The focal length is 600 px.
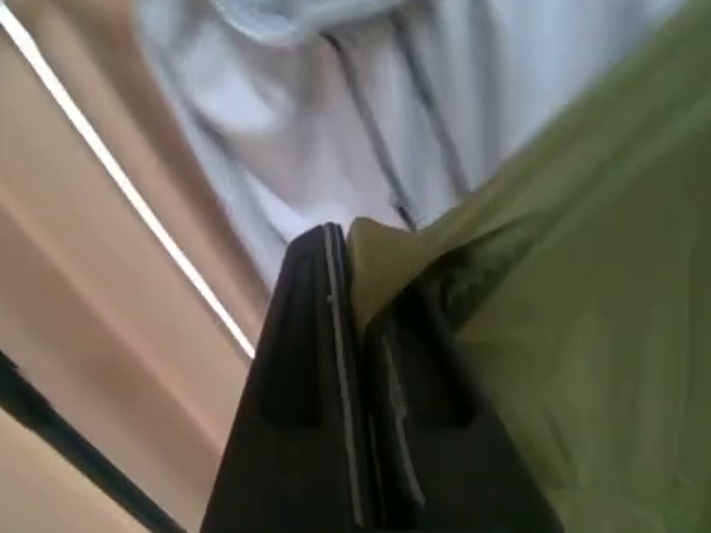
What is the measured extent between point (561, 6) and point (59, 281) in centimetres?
48.2

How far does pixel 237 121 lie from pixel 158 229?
17.7 centimetres

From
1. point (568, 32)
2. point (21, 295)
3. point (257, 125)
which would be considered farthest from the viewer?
point (21, 295)

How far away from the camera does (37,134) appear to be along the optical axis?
45.6cm

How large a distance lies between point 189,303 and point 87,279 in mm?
100

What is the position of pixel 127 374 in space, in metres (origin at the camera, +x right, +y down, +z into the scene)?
(-0.247, 0.117, 0.620)

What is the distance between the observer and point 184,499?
761 millimetres

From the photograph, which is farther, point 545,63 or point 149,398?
point 149,398

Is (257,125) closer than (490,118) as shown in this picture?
No

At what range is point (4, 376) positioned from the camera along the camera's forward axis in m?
0.41

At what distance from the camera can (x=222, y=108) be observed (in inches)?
15.50

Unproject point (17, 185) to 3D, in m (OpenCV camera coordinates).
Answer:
(-0.286, -0.069, 0.477)

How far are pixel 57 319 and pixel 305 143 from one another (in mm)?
336

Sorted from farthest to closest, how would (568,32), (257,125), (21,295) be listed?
(21,295) → (257,125) → (568,32)

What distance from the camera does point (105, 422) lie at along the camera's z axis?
63.9 cm

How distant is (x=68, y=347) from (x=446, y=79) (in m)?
0.48

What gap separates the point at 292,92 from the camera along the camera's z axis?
0.37 metres

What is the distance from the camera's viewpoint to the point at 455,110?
12.06 inches

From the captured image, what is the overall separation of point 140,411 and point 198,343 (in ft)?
0.41

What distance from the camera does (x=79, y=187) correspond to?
488mm

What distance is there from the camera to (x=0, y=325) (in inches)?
21.18

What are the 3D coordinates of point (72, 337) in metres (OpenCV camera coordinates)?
(-0.290, 0.073, 0.582)

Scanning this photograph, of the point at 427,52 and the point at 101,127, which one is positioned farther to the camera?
the point at 101,127
